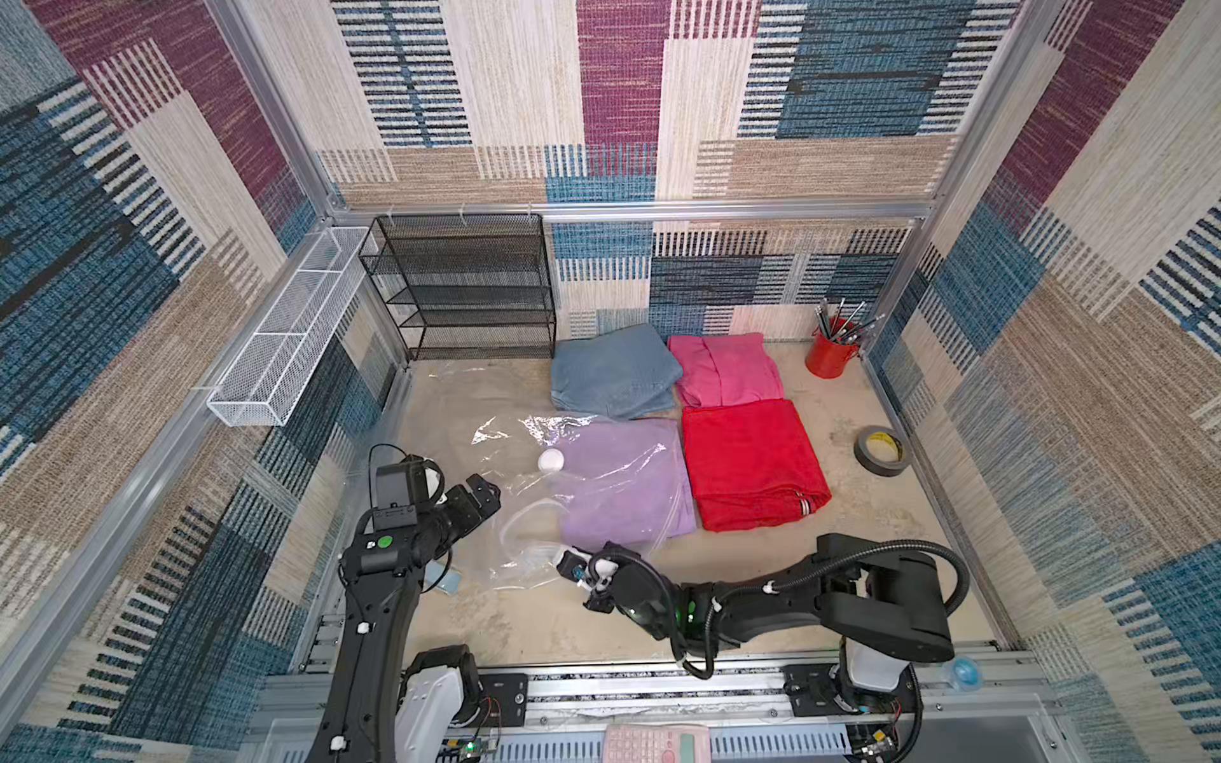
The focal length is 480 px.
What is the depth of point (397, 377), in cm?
124.1
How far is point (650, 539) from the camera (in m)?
0.851
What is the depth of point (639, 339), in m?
1.153
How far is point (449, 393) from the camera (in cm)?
114.7
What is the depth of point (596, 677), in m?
0.783
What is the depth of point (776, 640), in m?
0.807
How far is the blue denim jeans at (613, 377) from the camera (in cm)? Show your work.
Opposite edges: (550, 394), (676, 360)
True span ≈ 29.5 cm
Apparent span = √((676 − 550)² + (394 − 360)²) = 131 px
Distance from the camera = focal length × true span ÷ apparent span = 480 × 29.5 ÷ 131 = 108.1 cm
